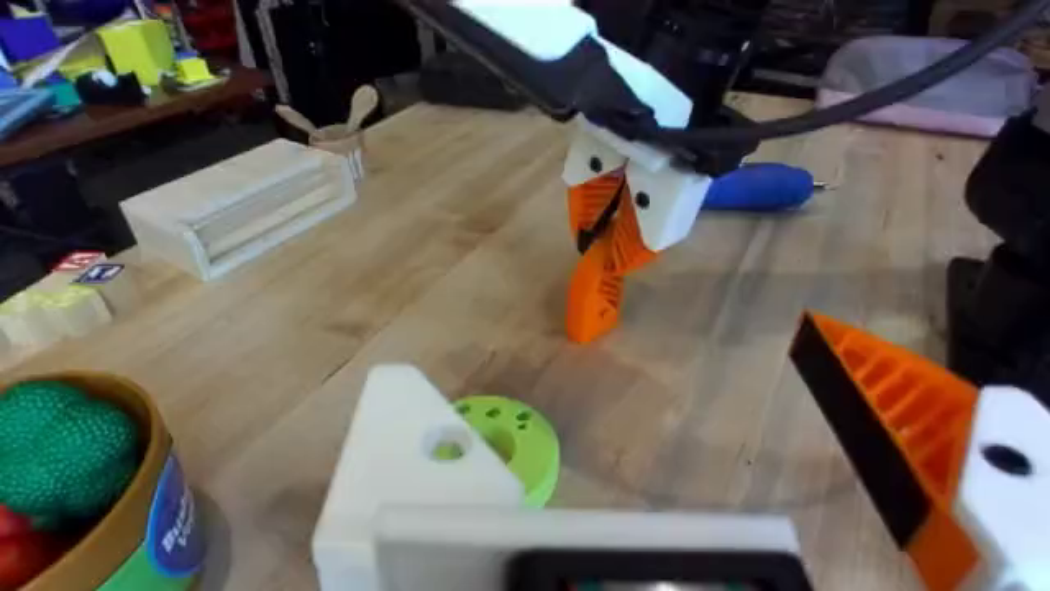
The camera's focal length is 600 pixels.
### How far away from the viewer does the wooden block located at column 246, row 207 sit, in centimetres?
Seen from the camera, the wooden block located at column 246, row 207 lies at a depth of 58.5 centimetres.

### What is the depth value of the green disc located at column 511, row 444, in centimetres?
The distance from the camera to the green disc located at column 511, row 444 is 36.2 centimetres.

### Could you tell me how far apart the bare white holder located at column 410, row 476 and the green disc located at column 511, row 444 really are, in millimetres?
The distance separating the bare white holder located at column 410, row 476 and the green disc located at column 511, row 444 is roughly 264 millimetres.

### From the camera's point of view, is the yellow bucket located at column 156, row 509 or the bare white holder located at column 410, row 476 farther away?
Comparing the bare white holder located at column 410, row 476 with the yellow bucket located at column 156, row 509, the object at greater depth is the yellow bucket.

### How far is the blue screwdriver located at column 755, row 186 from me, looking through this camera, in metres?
The blue screwdriver located at column 755, row 186 appears at a camera distance of 0.587 metres.

